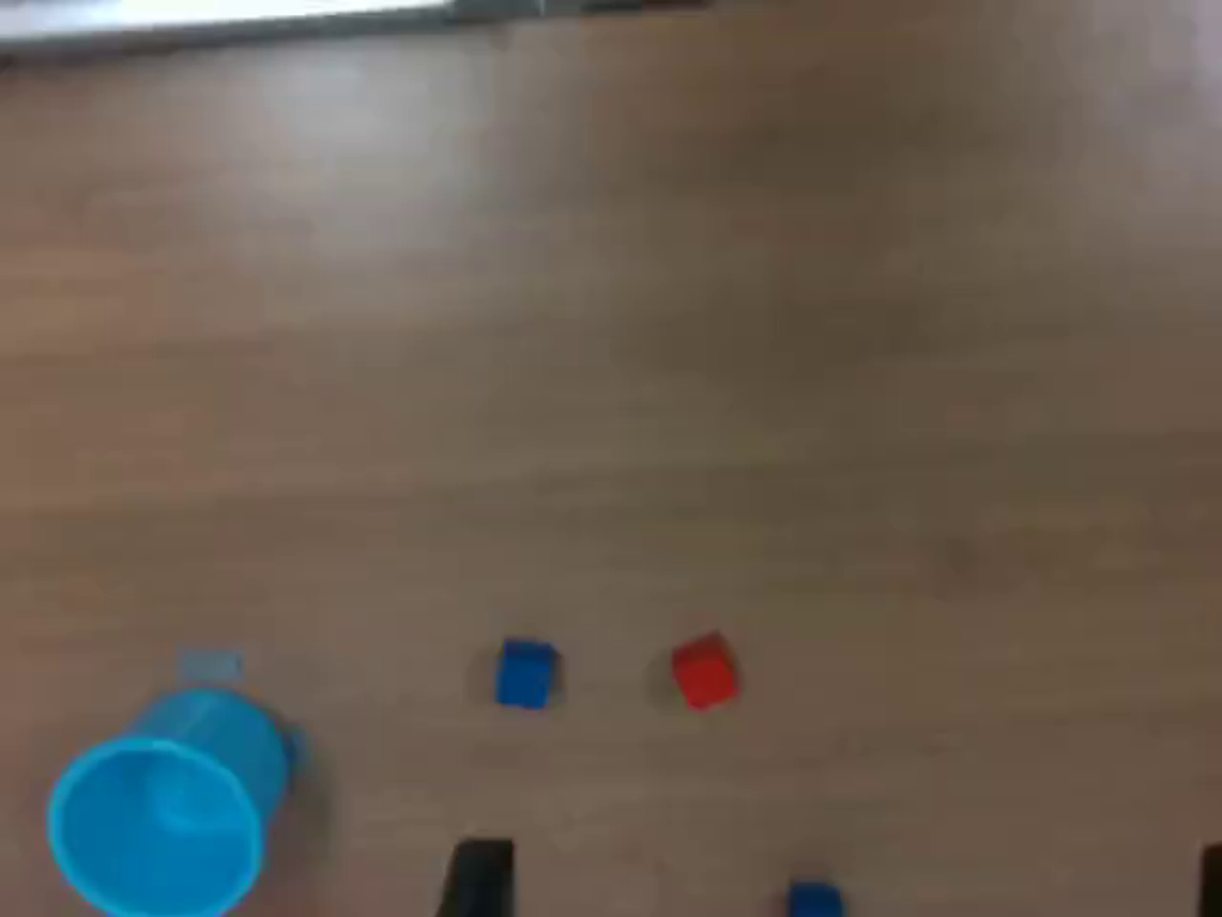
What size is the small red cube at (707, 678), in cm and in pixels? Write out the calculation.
Actual size ≈ 3.2 cm
Edges: (694, 642), (717, 703)
Size in pixels = √((717 - 694)² + (703 - 642)²) = 65 px
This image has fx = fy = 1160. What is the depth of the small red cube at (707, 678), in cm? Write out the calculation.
Depth = focal length · actual size / size in pixels = 1160 · 3.2 / 65 = 57.1 cm
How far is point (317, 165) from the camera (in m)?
0.534
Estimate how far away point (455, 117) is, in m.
0.529
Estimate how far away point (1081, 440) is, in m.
0.561
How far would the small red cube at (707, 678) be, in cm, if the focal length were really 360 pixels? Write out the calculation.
Depth = focal length · actual size / size in pixels = 360 · 3.2 / 65 = 17.7 cm
